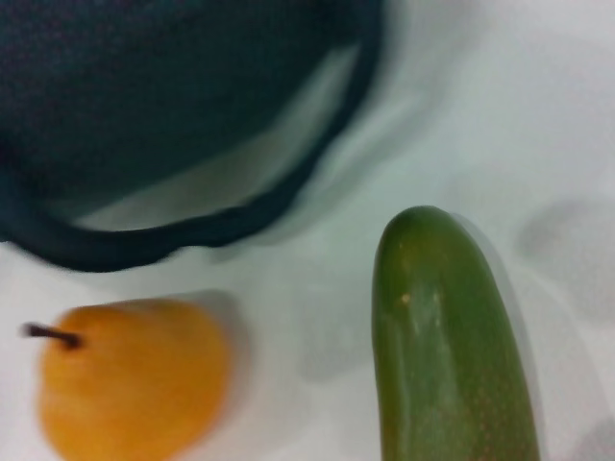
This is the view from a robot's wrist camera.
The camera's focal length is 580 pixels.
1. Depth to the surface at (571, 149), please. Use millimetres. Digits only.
255
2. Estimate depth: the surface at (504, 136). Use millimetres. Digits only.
263
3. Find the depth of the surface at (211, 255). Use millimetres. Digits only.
280
